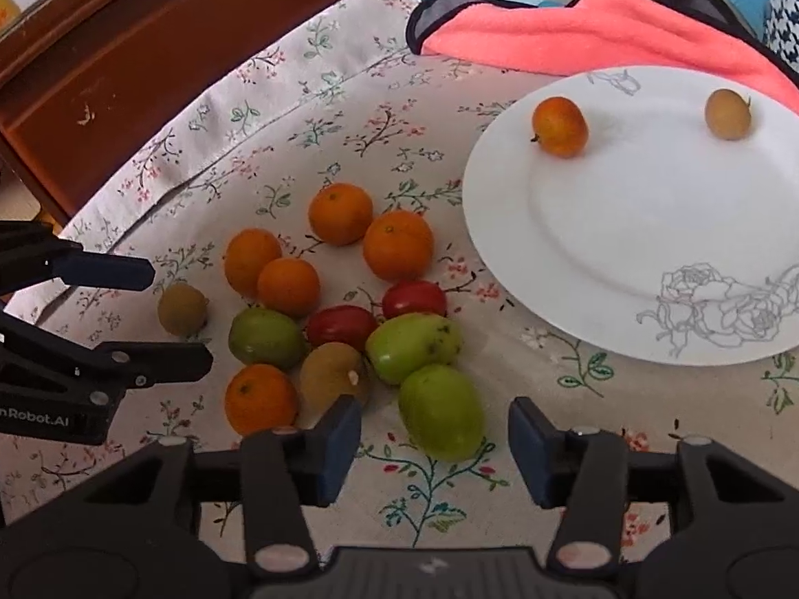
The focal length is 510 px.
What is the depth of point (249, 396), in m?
0.19
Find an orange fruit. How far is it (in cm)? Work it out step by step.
Location: (398, 245)
Opposite edges: (363, 246), (434, 246)
Size in pixels = 434 − 363 = 71 px
Real size ≈ 3.2 cm
Depth = focal length × real size / size in pixels = 510 × 3.2 / 71 = 23.0 cm
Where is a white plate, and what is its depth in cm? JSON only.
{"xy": [673, 245], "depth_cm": 21.0}
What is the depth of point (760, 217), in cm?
20.5
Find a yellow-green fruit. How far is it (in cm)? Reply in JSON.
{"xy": [184, 307], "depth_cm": 24.1}
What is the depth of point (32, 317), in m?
0.30
